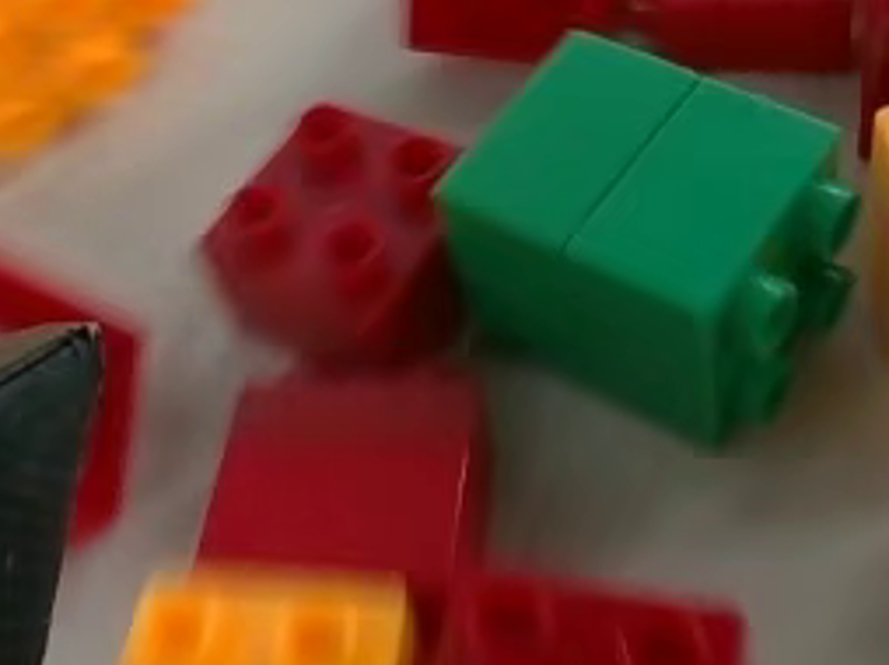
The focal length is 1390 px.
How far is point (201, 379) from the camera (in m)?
0.19
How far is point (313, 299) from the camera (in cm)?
16.9
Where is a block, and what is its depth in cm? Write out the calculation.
Pixel: (323, 253)
Opposite edges: (332, 106), (332, 362)
Apparent size = 362 - 106 = 256 px
Actual size ≈ 3.4 cm
Distance from the camera = focal length × actual size / apparent size = 1390 × 3.4 / 256 = 18.5 cm
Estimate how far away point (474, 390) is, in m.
0.16
